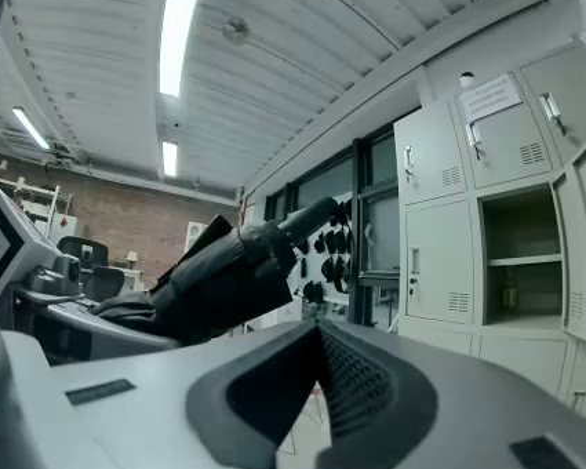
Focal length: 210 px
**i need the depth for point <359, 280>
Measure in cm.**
184.7 centimetres

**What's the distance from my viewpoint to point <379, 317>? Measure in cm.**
176.3 centimetres

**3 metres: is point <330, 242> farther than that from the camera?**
no

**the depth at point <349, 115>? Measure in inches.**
73.9 inches

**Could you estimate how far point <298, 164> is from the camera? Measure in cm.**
293.1 centimetres

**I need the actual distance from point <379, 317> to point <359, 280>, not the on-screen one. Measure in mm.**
404 millimetres

